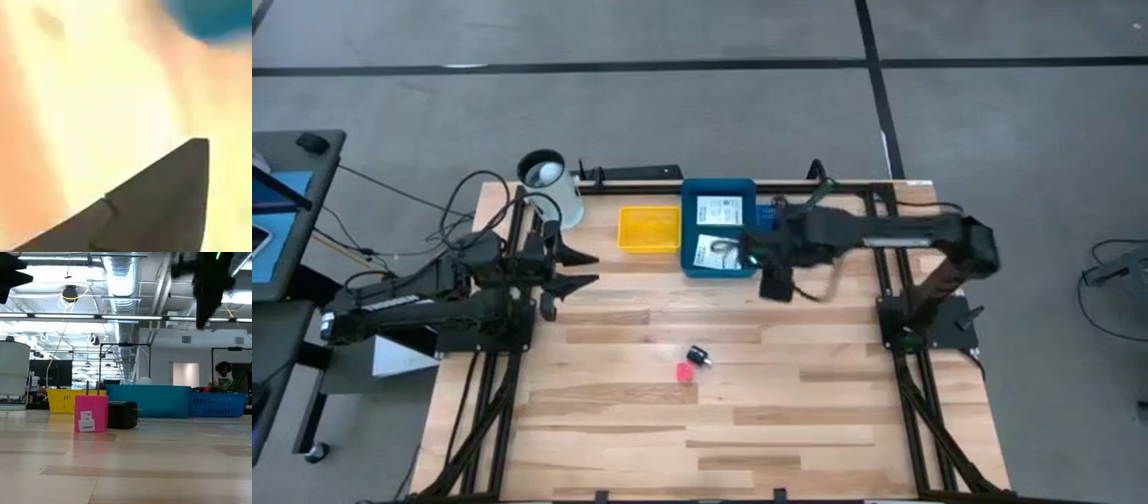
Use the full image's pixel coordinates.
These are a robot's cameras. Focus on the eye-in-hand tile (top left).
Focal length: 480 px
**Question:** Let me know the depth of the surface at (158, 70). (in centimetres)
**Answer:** approximately 27.8 cm

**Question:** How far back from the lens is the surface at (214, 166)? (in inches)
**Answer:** approximately 11.7 in

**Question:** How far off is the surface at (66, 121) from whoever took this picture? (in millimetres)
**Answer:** approximately 277 mm

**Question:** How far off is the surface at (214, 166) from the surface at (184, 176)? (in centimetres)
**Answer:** approximately 21.8 cm

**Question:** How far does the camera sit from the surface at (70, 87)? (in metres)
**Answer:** approximately 0.273 m

